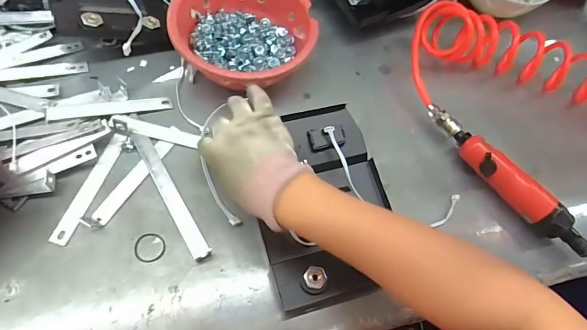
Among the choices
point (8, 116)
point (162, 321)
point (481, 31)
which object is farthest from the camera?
point (481, 31)

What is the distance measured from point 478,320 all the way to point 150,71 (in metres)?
0.492

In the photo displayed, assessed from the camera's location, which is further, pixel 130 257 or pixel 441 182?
pixel 441 182

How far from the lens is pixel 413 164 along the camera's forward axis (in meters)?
0.505

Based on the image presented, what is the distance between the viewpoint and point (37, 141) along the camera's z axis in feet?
1.409

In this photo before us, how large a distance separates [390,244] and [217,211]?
0.201 meters

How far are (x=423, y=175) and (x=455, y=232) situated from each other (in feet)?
0.268

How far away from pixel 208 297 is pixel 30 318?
0.547 ft

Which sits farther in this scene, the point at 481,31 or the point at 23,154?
the point at 481,31

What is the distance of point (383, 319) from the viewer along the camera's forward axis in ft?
1.342

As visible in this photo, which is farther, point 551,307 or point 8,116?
point 8,116

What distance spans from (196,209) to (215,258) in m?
0.060

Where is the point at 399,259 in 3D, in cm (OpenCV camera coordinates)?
(8.8, 7.9, 32.7)

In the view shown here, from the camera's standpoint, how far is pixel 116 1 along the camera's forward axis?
0.535 meters

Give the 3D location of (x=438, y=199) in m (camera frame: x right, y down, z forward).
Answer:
(0.178, 0.043, 0.481)

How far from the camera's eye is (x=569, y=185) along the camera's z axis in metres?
0.661

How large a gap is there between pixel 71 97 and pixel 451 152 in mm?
483

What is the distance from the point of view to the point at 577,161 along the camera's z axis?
0.611 meters

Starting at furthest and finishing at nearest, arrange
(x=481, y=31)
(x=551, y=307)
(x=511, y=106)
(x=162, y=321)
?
(x=511, y=106) → (x=481, y=31) → (x=162, y=321) → (x=551, y=307)

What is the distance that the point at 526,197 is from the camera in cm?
46.1

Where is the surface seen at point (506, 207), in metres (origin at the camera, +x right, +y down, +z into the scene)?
(0.260, 0.051, 0.479)

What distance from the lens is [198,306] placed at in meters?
0.396

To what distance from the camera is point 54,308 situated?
38.2cm
